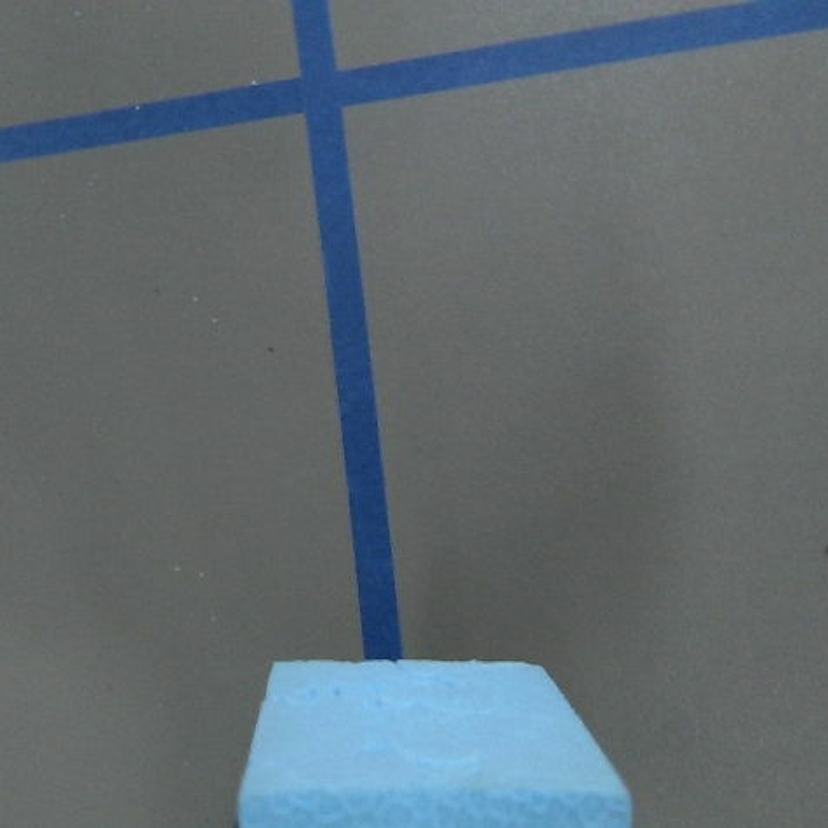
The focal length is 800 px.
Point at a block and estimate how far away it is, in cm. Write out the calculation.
Location: (369, 747)
Edge pixels: (251, 747), (599, 747)
Apparent span = 599 - 251 = 348 px
Actual span ~ 4.7 cm
Distance = focal length * actual span / apparent span = 800 * 4.7 / 348 = 10.8 cm
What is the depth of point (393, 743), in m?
0.110
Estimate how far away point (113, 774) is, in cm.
21.9
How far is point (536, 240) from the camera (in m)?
0.212
